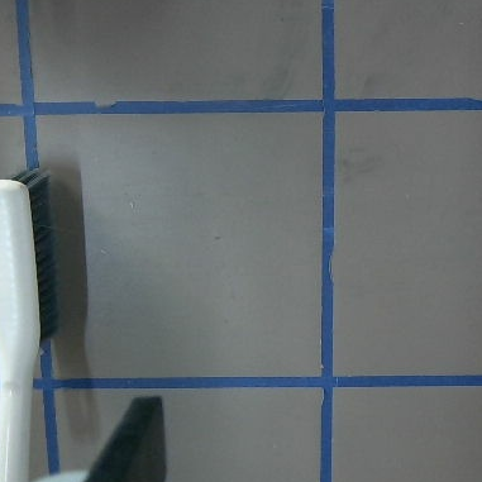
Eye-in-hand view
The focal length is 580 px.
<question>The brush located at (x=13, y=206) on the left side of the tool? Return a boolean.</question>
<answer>true</answer>
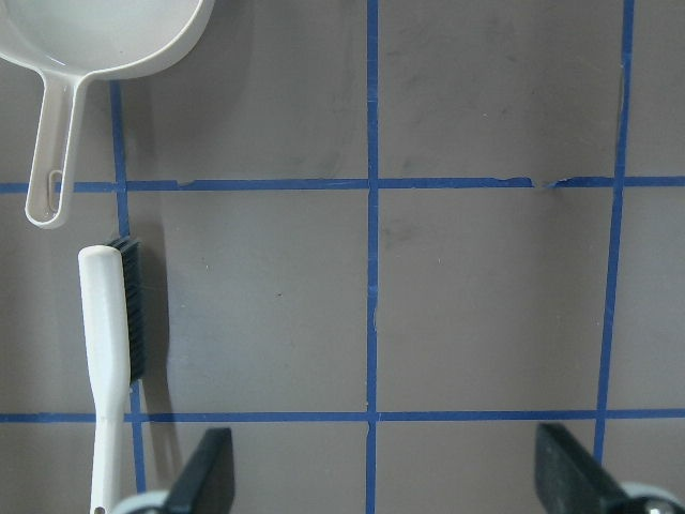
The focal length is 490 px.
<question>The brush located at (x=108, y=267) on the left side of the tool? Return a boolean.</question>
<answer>true</answer>
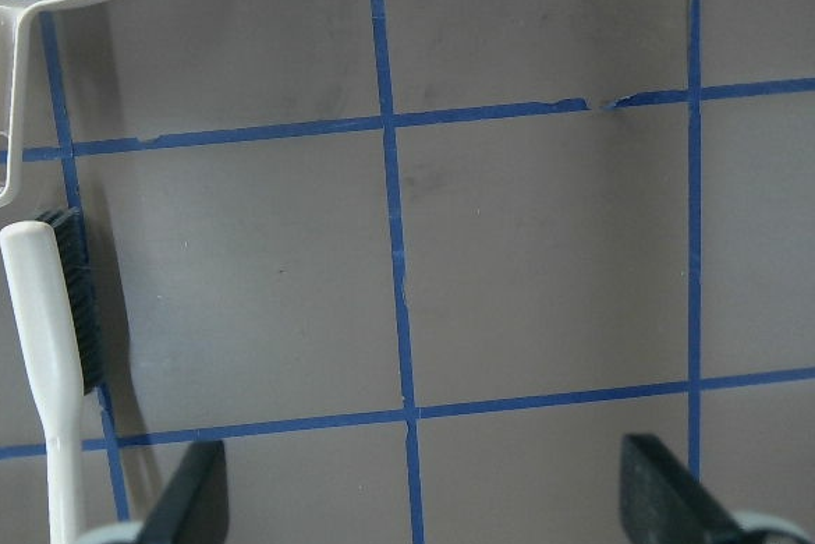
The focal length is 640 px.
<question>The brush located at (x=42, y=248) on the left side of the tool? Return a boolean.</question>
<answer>true</answer>
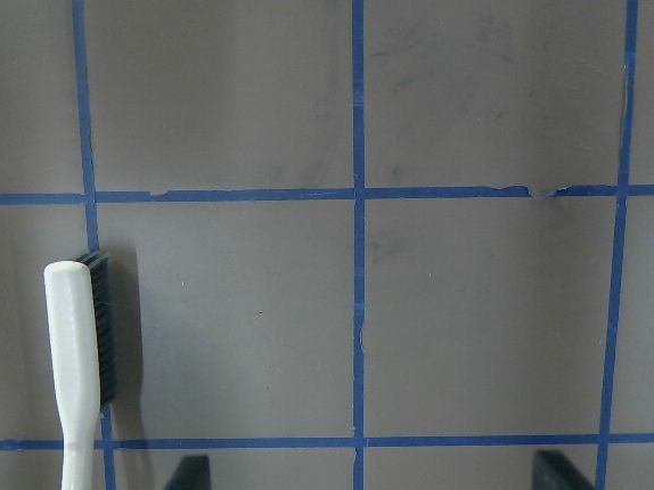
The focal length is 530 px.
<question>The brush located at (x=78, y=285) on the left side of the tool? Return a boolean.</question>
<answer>true</answer>
